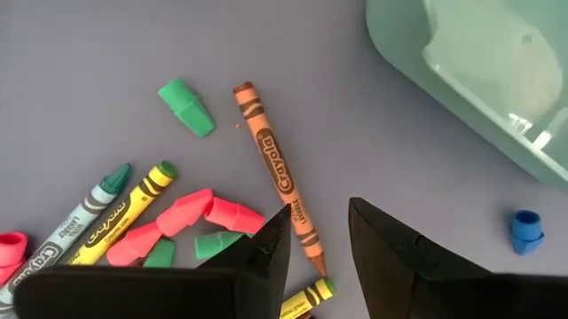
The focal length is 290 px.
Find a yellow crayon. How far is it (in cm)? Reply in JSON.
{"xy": [161, 176], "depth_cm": 11.7}
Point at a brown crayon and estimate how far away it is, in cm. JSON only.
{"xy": [247, 98], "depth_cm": 11.4}
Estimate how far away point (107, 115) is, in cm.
11.8
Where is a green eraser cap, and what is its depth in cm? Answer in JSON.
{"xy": [178, 97], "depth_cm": 11.0}
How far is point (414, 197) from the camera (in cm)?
13.4
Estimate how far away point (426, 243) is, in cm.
7.0
